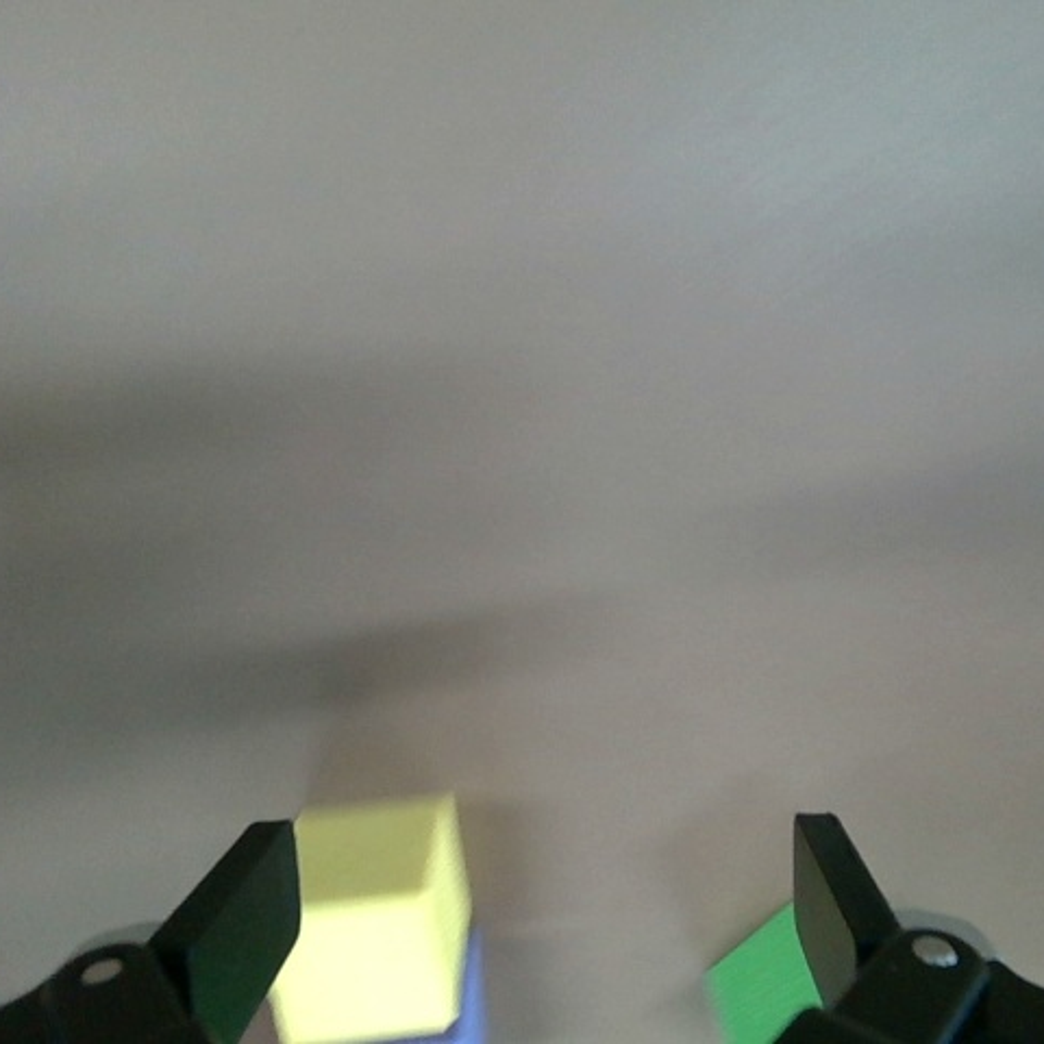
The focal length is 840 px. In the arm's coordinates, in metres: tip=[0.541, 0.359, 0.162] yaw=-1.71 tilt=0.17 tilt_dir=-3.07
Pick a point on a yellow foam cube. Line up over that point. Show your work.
Yellow foam cube: pixel (373, 968)
Where the gripper would land: (554, 564)
Error right in the image ~ -0.066 m
Error up in the image ~ -0.123 m
Image right, in the arm's axes = (cos(yaw), sin(yaw)) = (cos(-1.71), sin(-1.71)) = (-0.139, -0.990)
Image up, in the arm's axes = (-sin(yaw), cos(yaw)) = (0.990, -0.139)
Move = error right * image right + error up * image up = -0.066 * (-0.139, -0.990) + (-0.123) * (0.990, -0.139) = (-0.113, 0.082) m
Goal = tip + move = (0.541, 0.359) + (-0.113, 0.082) = (0.428, 0.441) m
Distance to move = sqrt((-0.113)**2 + 0.082**2) = 0.140 m
Lined up before the move (within 0.02 m)? 0.140 >= 0.02, so no
